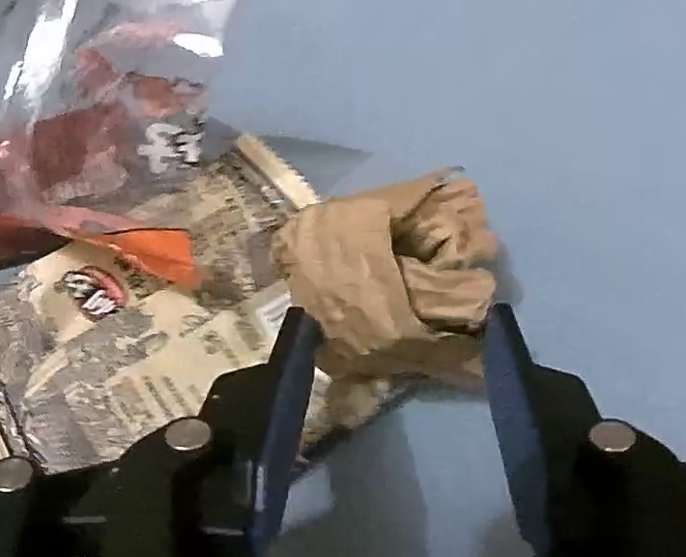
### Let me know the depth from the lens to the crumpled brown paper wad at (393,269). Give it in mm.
Approx. 125 millimeters

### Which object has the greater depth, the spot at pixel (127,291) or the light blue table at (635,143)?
The light blue table at (635,143)

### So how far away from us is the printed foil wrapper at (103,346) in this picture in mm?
Approx. 152 millimeters

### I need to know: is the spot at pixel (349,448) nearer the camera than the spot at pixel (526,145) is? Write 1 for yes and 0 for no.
1

